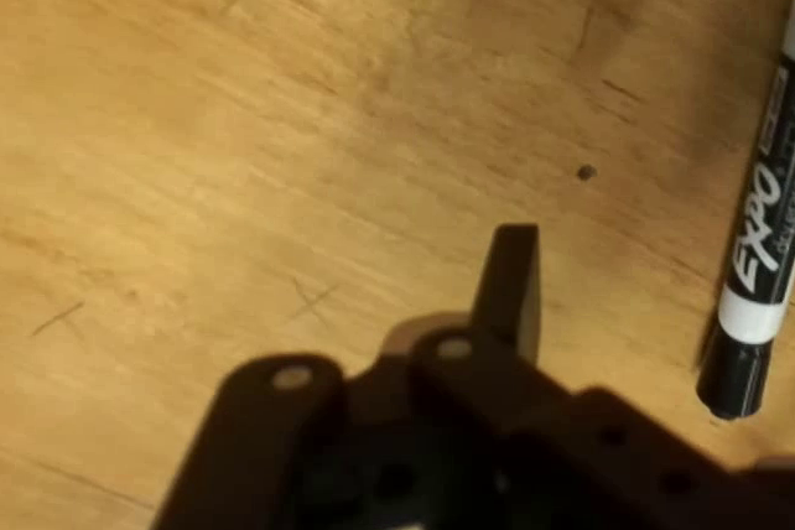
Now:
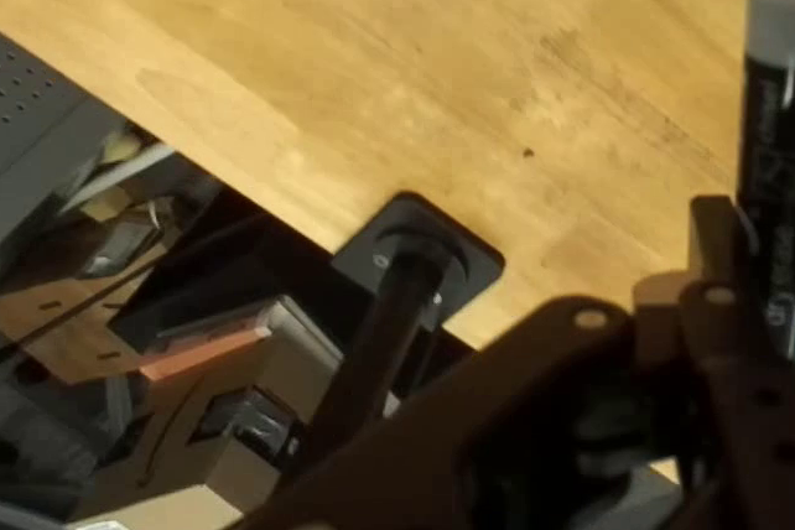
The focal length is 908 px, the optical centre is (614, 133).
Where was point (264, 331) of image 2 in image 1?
out of view
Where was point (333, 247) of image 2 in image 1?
out of view
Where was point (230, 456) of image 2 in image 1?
out of view
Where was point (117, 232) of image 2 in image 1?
out of view
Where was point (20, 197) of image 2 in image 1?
out of view
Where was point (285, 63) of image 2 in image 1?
out of view
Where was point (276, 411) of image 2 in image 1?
out of view
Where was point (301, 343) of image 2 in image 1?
out of view
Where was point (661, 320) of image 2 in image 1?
on the gripper
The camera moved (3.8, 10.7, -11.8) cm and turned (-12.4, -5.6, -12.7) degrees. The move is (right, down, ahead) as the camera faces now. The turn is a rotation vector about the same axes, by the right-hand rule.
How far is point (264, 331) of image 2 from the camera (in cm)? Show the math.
Same point in image 1: out of view, so can't triangulate
Depth ≈ 113.2 cm
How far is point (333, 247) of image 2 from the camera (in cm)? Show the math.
Same point in image 1: out of view, so can't triangulate
Depth ≈ 53.2 cm
